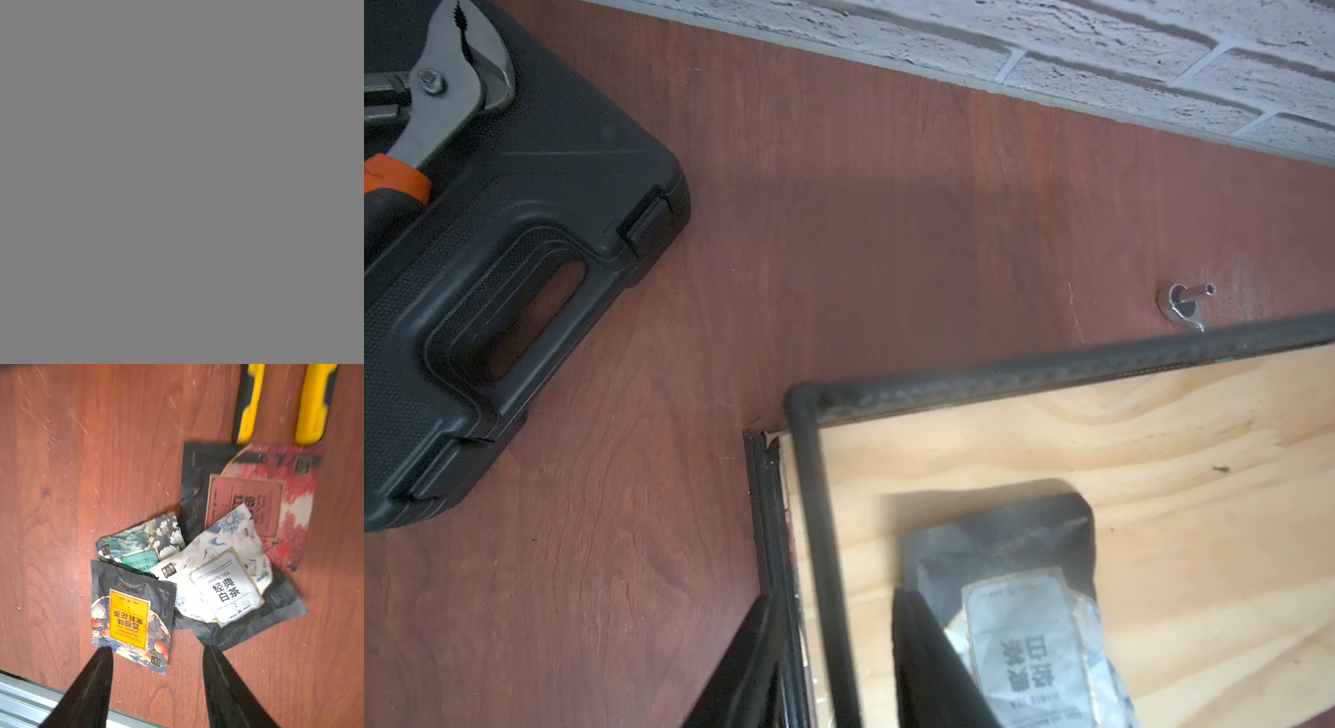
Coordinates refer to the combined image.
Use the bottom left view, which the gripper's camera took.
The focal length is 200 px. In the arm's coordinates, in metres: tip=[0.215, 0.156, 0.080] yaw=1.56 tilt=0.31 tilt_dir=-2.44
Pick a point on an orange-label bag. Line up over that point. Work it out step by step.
Orange-label bag: at (129, 613)
Going straight down, the gripper lands at: (178, 598)
Error right in the image ≈ -0.041 m
Error up in the image ≈ -0.020 m
Image right, in the arm's axes = (cos(yaw), sin(yaw)) = (cos(1.56), sin(1.56)) = (0.011, 1.000)
Image up, in the arm's axes = (-sin(yaw), cos(yaw)) = (-1.000, 0.011)
Move = error right · image right + error up · image up = -0.041 · (0.011, 1.000) + (-0.020) · (-1.000, 0.011) = (0.020, -0.041) m
Goal = tip + move = (0.215, 0.156) + (0.020, -0.041) = (0.235, 0.115) m
Length of the move = √(0.020² + (-0.041)²) = 0.046 m
Already lined up (within 0.02 m)? 0.046 ≥ 0.02, so no
